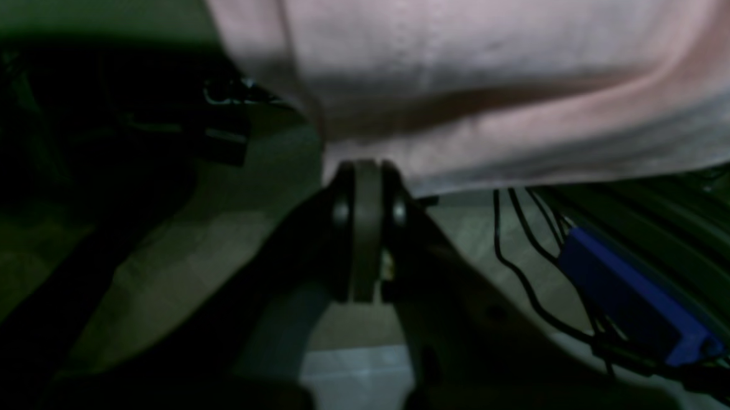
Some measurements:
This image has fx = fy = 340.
Between the spot at (x=198, y=292) and the spot at (x=317, y=368), the more distant from the lens is the spot at (x=317, y=368).
Taking depth into account, the spot at (x=198, y=292) and the spot at (x=328, y=376) are 1.9 feet apart.
From the viewpoint of this photo, the spot at (x=328, y=376) is 4.2 feet away.
Seen from the camera, the spot at (x=369, y=361) lies at a depth of 4.4 feet.
The z-distance from the camera to the spot at (x=359, y=371) is 4.3 feet.
The range from the camera to the spot at (x=645, y=293) is 0.9 feet.
